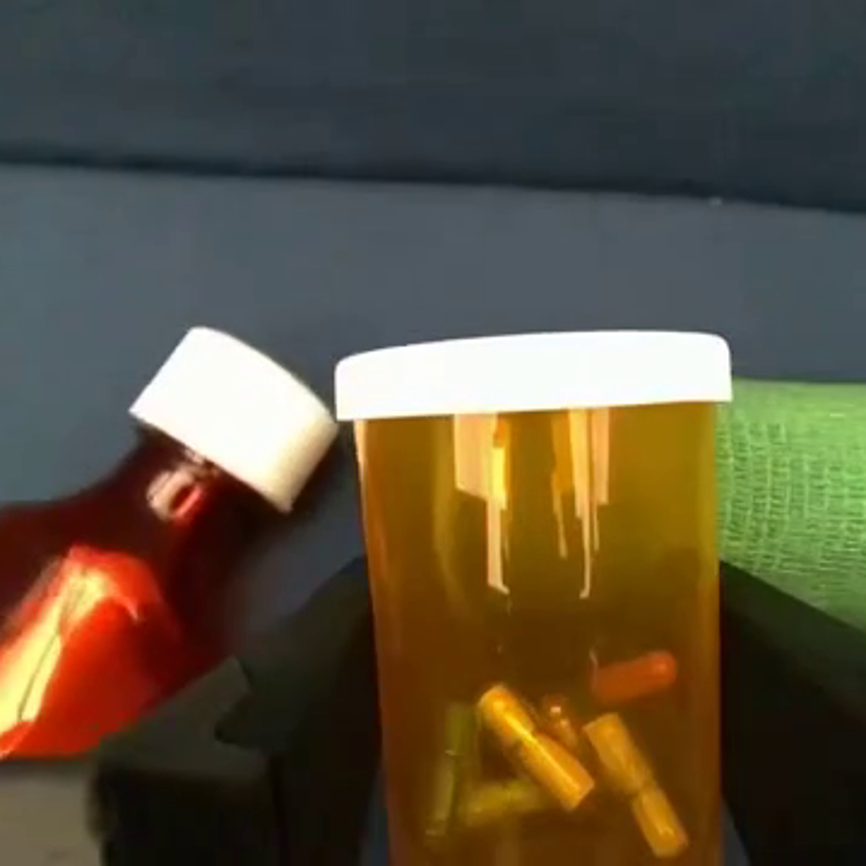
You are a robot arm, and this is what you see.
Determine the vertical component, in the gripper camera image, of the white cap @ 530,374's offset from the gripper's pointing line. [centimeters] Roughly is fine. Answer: Up by 4 centimetres.
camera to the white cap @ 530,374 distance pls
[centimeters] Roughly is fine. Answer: Approx. 8 centimetres.
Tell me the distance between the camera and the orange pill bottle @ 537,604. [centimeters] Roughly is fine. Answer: Approx. 8 centimetres.
